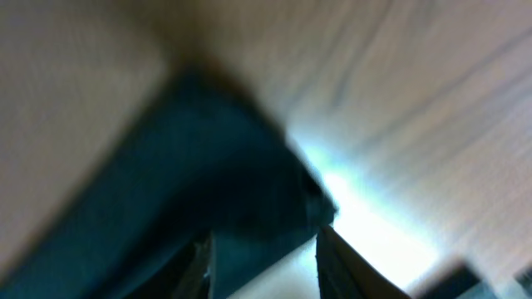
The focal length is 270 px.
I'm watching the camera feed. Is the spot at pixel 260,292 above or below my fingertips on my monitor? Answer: below
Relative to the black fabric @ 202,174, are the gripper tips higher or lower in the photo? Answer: lower
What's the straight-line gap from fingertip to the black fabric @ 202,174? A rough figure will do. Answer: 9 centimetres
